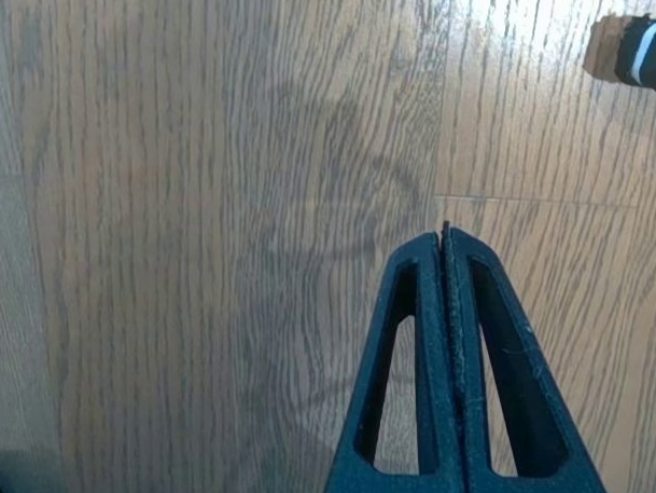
<question>From this vantage point, how far off is pixel (541,39)?</question>
<answer>39.2 centimeters</answer>
<question>Tell me if pixel (86,179) is nearer to the camera than 30 centimeters.</question>
<answer>no</answer>
<question>I need to know which of pixel (26,447) and pixel (344,125) is farther from the camera.</question>
<answer>pixel (26,447)</answer>
<question>30 centimeters: is pixel (622,264) farther than that from the camera?</question>
<answer>yes</answer>
<question>Give the depth of pixel (71,195) relative to the camera.</question>
<answer>44.4 centimeters</answer>
<question>I want to know how far pixel (169,307) is from the camera.</question>
<answer>46.1 centimeters</answer>
<question>Distance, pixel (71,195) to pixel (622,264)?</question>
<answer>34.9 centimeters</answer>
